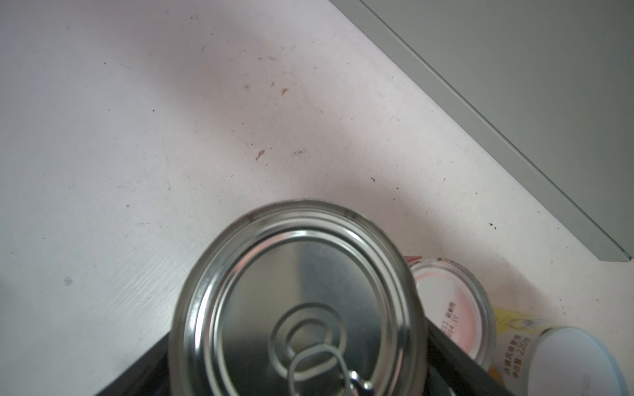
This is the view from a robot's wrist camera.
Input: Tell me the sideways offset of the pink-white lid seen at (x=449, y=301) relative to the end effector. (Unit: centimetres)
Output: right by 8.1 centimetres
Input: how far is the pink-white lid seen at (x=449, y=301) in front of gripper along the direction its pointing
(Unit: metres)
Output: about 0.022 metres
